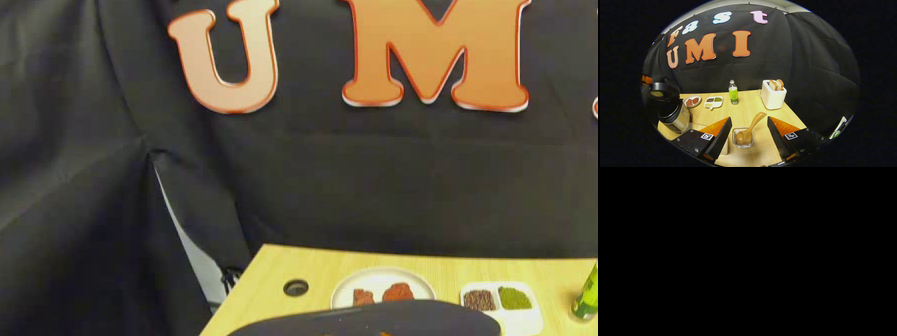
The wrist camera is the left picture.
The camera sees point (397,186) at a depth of 26.0 inches.
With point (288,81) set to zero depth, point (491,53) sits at -8.7 inches.
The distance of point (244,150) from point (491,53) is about 24.4 inches.
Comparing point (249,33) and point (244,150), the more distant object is point (244,150).
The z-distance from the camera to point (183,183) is 39.8 inches.
